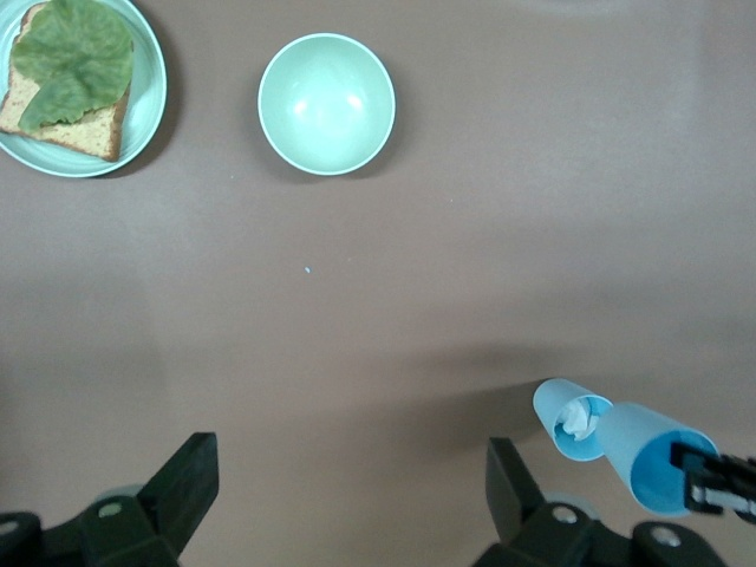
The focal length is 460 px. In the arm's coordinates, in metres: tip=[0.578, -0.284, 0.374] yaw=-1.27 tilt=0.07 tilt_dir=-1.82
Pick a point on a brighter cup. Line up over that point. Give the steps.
Brighter cup: at (636, 436)
Going straight down, the gripper lands at: (353, 301)
Gap right in the picture ~ 0.240 m
Gap up in the picture ~ -0.096 m
Picture right, in the arm's axes = (cos(yaw), sin(yaw)) = (cos(-1.27), sin(-1.27)) = (0.296, -0.955)
Picture up, in the arm's axes = (-sin(yaw), cos(yaw)) = (0.955, 0.296)
Move = gap right * picture right + gap up * picture up = 0.240 * (0.296, -0.955) + (-0.096) * (0.955, 0.296) = (-0.021, -0.258) m
Goal = tip + move = (0.578, -0.284) + (-0.021, -0.258) = (0.557, -0.542) m
Length of the move = sqrt((-0.021)**2 + (-0.258)**2) = 0.259 m
Lined up to begin with (within 0.02 m)? 0.259 >= 0.02, so no
